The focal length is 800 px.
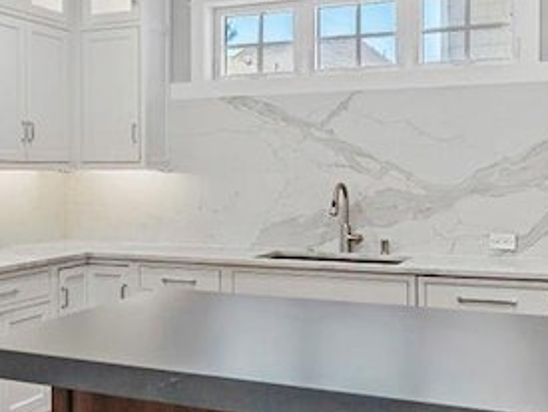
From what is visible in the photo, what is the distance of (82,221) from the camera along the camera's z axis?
202 inches

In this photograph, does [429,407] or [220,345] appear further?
[220,345]

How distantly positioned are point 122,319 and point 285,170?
2.58 metres

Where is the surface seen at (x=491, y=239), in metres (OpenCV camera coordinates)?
(1.09, 0.17, 4.13)

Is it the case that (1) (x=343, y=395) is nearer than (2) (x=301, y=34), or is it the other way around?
(1) (x=343, y=395)

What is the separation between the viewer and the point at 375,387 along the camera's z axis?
1493 mm

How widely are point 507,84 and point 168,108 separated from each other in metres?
1.96

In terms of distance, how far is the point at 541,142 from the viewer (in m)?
4.09

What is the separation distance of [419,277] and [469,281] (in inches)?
8.6

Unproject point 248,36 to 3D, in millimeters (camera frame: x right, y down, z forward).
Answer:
(-160, -1018, 4821)

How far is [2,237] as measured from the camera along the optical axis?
457 cm

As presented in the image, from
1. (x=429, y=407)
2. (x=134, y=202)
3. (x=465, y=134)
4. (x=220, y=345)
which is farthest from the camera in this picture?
(x=134, y=202)

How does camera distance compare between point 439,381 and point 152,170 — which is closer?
point 439,381

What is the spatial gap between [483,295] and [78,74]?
2644 millimetres

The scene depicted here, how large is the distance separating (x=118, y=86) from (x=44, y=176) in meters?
0.78

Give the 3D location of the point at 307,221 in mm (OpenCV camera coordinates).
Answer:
(186, 90, 4541)

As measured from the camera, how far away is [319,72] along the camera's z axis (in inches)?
180

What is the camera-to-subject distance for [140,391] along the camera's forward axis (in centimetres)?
159

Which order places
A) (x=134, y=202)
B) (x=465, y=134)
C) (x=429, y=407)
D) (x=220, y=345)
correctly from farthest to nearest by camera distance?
(x=134, y=202)
(x=465, y=134)
(x=220, y=345)
(x=429, y=407)

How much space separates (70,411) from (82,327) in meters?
0.22

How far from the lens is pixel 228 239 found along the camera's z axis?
475 cm

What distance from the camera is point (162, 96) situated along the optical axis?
4.80m

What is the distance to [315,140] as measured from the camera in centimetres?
453
